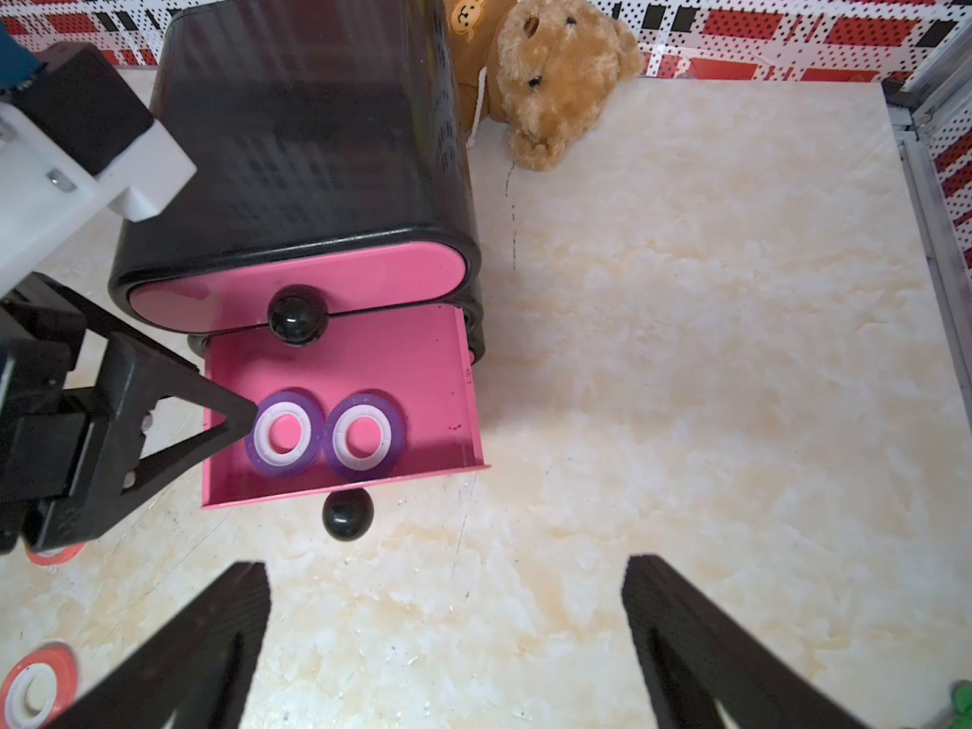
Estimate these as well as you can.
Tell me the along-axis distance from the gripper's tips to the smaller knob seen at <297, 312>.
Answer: 13.2 centimetres.
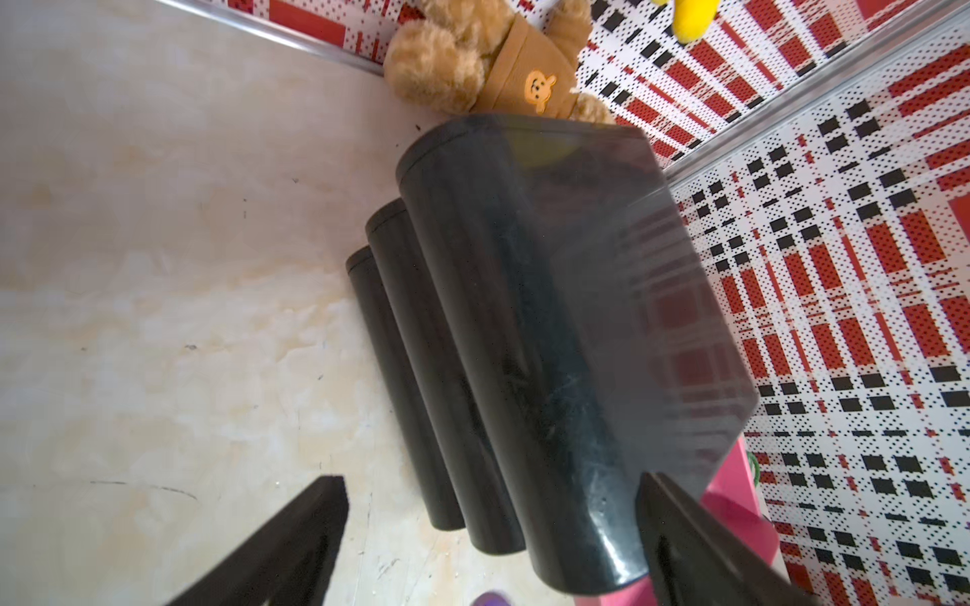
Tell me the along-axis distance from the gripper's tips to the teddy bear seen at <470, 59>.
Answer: 32.4 centimetres.
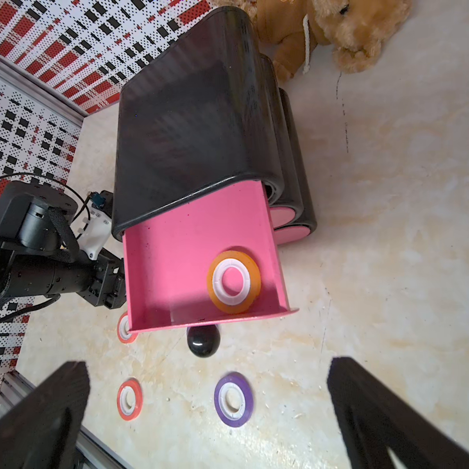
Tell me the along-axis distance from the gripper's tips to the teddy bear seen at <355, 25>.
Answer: 33.7 centimetres.
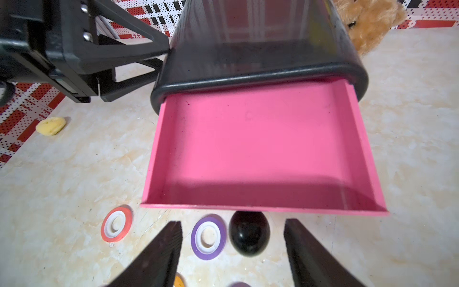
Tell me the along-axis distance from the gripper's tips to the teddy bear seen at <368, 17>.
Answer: 29.9 centimetres.
